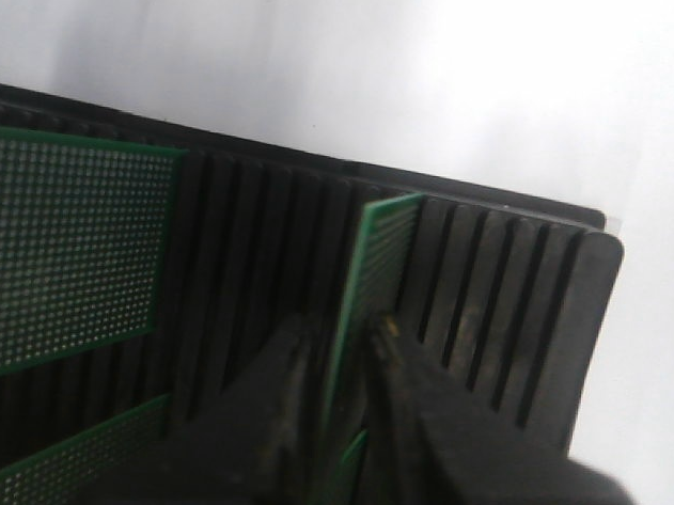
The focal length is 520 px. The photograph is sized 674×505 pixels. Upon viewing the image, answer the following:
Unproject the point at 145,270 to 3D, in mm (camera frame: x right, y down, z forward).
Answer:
(-61, 6, 168)

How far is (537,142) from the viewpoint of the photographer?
0.197 meters

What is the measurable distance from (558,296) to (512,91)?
0.080 m

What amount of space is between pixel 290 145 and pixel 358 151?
0.087ft

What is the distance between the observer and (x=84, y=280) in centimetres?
14.9

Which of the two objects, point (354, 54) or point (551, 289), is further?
point (354, 54)

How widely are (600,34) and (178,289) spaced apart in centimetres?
17.7

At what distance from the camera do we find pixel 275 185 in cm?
16.8

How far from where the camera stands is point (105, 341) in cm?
16.1

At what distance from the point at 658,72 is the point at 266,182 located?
15.0 centimetres

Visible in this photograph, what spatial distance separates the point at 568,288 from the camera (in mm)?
166

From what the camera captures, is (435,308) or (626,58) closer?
(435,308)

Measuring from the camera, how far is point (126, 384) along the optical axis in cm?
17.9

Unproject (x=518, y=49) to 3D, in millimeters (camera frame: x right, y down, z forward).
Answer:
(68, -76, 194)

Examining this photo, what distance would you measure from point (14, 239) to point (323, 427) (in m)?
0.088

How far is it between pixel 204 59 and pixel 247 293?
95 mm

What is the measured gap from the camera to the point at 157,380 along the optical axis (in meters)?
0.178

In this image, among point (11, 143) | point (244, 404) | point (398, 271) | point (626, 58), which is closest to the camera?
point (244, 404)

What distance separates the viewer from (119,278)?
15.9 cm

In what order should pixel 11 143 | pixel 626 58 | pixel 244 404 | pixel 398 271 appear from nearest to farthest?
1. pixel 244 404
2. pixel 11 143
3. pixel 398 271
4. pixel 626 58

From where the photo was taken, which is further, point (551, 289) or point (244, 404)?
point (551, 289)

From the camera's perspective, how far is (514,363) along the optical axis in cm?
17.2

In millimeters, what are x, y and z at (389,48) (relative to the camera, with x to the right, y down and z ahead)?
(20, -77, 196)
